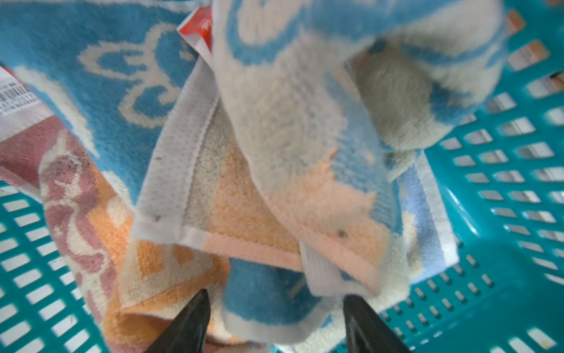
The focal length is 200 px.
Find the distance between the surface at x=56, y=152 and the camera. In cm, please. Around 11.8 cm.
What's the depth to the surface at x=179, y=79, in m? It's about 0.088 m away.
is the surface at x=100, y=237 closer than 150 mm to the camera Yes
